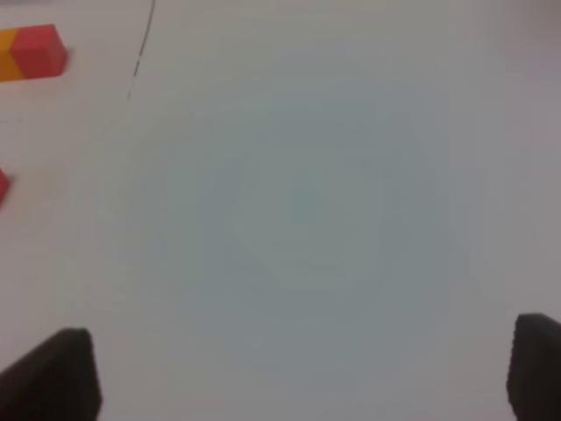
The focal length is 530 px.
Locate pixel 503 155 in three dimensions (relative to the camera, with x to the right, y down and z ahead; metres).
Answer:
(0.165, -0.043, 0.391)

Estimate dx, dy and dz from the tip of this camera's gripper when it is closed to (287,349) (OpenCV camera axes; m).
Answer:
(0.001, 0.048, 0.186)

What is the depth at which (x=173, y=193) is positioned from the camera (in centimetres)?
39.0

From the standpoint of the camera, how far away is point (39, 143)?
43.4 centimetres

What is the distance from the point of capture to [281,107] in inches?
17.41

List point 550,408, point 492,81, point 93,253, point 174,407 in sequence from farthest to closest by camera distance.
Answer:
point 492,81 > point 93,253 > point 174,407 > point 550,408

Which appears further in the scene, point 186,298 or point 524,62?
point 524,62

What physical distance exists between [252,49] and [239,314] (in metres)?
0.277

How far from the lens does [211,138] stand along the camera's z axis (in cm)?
42.5

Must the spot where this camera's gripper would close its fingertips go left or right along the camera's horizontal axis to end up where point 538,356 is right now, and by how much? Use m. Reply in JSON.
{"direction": "right", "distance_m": 0.047}

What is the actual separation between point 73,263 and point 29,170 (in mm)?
106

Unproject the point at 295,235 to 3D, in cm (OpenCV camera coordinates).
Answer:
(1.2, 1.5, 35.8)

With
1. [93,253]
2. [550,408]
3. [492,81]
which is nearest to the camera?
[550,408]

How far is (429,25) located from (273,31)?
0.485 ft

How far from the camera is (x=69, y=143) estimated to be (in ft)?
1.417

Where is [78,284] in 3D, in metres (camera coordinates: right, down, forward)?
(-0.130, 0.046, 0.345)

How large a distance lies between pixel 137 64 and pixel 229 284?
0.262 metres

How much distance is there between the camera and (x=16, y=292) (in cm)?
34.4

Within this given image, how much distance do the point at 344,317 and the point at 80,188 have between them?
0.221 metres

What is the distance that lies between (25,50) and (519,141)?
0.417 metres

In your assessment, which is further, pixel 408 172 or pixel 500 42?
pixel 500 42

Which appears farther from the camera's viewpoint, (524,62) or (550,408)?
(524,62)

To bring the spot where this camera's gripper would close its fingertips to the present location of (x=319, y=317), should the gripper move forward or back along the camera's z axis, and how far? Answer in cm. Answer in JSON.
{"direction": "forward", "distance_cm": 19.8}

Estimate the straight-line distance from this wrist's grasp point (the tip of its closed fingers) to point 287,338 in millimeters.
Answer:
195

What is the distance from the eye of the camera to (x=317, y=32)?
507 millimetres

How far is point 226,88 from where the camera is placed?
46.3 cm

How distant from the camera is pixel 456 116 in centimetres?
42.2
